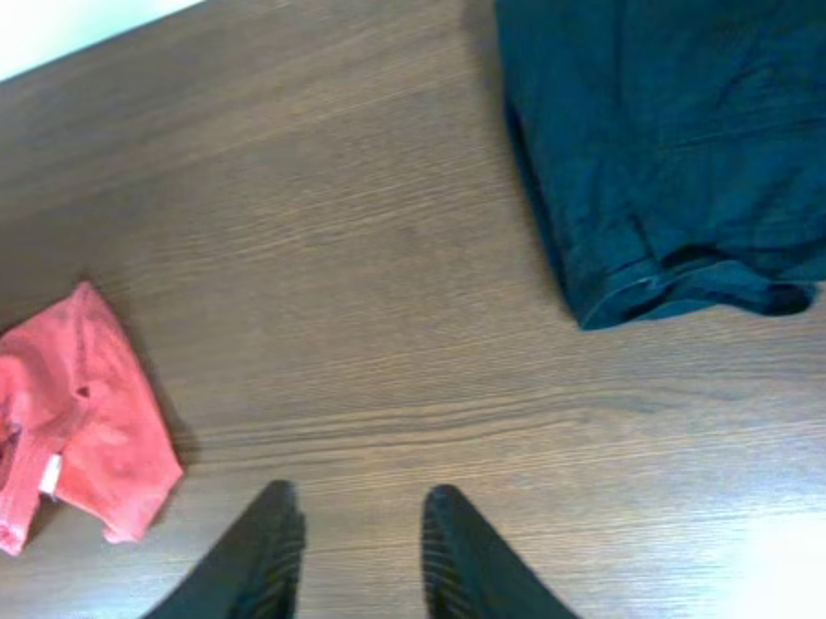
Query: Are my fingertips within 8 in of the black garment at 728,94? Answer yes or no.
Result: No.
